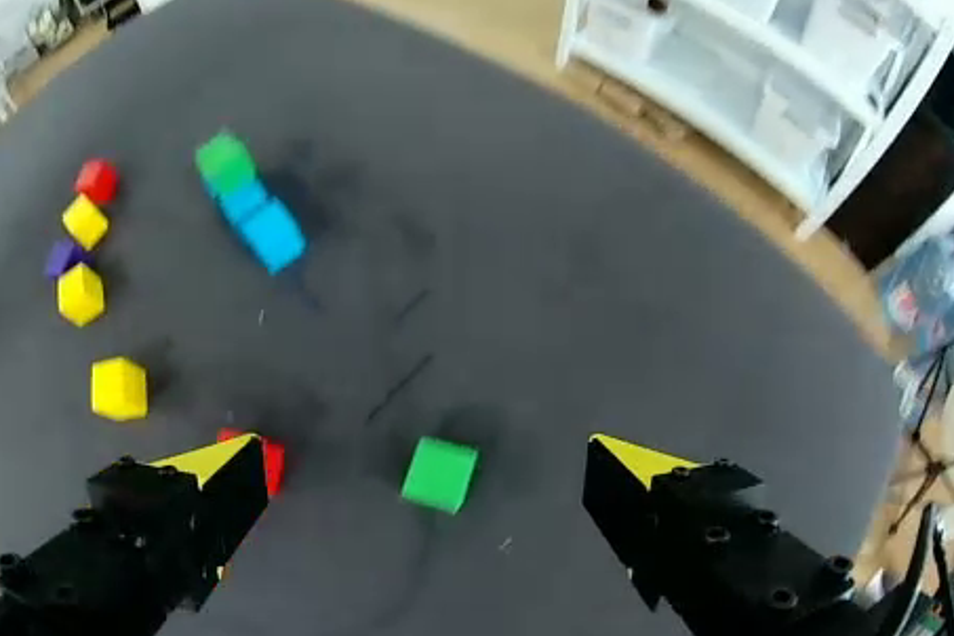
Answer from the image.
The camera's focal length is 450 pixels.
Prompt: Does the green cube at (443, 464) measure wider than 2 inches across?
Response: no

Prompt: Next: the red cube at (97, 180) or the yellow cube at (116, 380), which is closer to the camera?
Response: the yellow cube

